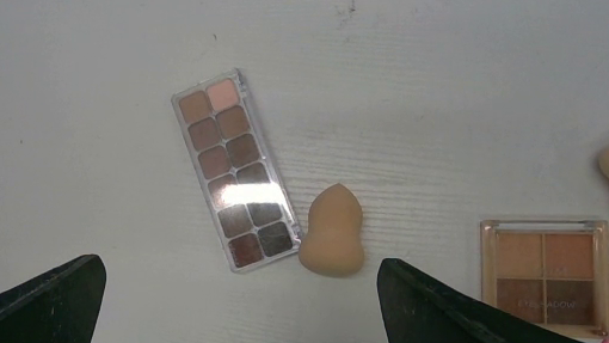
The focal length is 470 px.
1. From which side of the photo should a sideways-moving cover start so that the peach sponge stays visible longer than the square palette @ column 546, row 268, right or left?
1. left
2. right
2.
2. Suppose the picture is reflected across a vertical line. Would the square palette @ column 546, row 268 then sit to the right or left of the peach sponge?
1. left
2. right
1.
